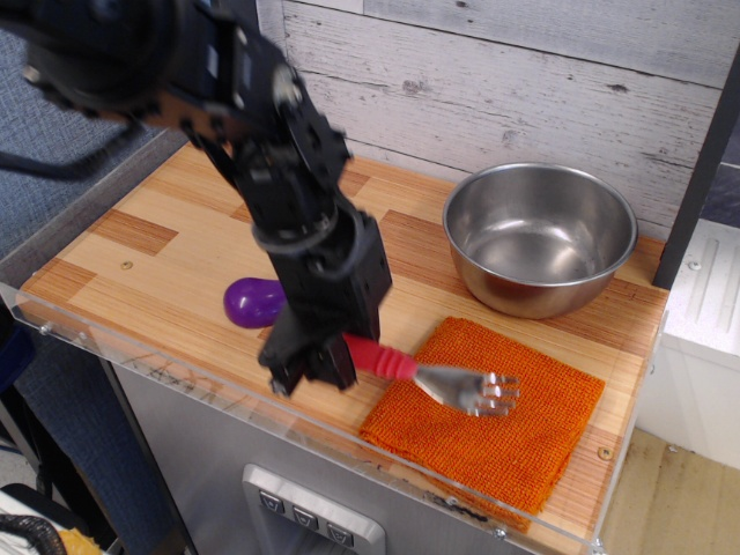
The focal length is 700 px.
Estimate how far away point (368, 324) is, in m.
0.387
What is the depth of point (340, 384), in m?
0.368
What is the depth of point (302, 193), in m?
0.293
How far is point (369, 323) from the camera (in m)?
0.385
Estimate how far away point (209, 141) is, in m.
0.285
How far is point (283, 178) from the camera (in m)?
0.283
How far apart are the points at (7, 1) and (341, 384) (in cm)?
24.9
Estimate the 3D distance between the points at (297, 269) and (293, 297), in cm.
2.5
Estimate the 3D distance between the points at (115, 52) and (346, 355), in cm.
20.9
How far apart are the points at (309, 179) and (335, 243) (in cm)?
2.9
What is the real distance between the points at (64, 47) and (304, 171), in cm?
12.1
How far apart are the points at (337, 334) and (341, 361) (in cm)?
1.8
